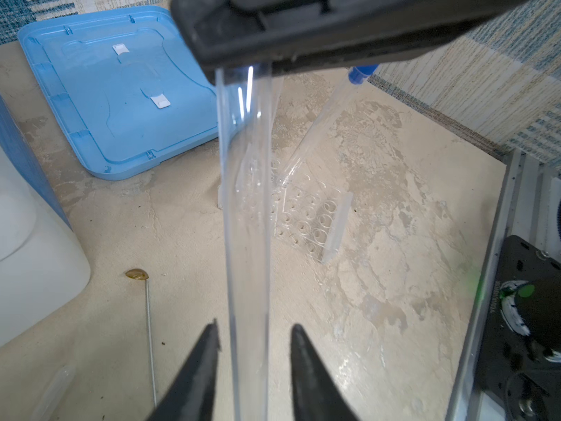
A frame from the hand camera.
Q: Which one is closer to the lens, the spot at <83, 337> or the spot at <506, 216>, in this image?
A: The spot at <83, 337> is in front.
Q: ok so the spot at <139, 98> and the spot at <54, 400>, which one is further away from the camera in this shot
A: I think the spot at <139, 98>.
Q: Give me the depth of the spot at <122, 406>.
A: The depth is 16.9 cm.
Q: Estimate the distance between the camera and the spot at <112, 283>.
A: The spot at <112, 283> sits about 20.3 cm away.
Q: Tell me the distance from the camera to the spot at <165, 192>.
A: Roughly 25.9 cm from the viewpoint.
